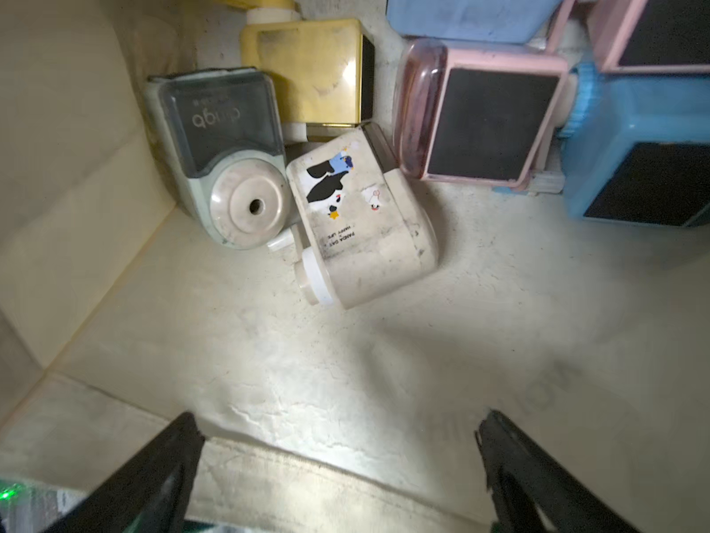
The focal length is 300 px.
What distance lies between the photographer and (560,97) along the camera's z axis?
13.5 cm

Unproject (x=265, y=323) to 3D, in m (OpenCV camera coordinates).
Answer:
(-0.054, 0.031, 0.178)

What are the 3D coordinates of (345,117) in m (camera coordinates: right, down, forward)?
(-0.006, -0.076, 0.161)

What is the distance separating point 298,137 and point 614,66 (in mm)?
144

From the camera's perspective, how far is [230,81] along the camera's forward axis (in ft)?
0.43

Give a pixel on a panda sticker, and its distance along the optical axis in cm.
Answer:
(326,188), 15.3 cm

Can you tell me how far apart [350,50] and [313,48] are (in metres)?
0.02

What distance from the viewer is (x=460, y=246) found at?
0.591ft

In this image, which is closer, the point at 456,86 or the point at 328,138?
the point at 456,86

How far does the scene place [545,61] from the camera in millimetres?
122

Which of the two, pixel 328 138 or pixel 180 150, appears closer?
pixel 180 150

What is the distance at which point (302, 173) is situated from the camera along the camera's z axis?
0.15m

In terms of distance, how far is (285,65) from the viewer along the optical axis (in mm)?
155

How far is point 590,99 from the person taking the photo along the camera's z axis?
0.448 ft

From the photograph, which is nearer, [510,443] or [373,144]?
[510,443]

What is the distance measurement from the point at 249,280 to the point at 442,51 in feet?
0.50

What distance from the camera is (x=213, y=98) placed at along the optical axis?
130 millimetres

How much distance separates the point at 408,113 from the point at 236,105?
0.264 ft
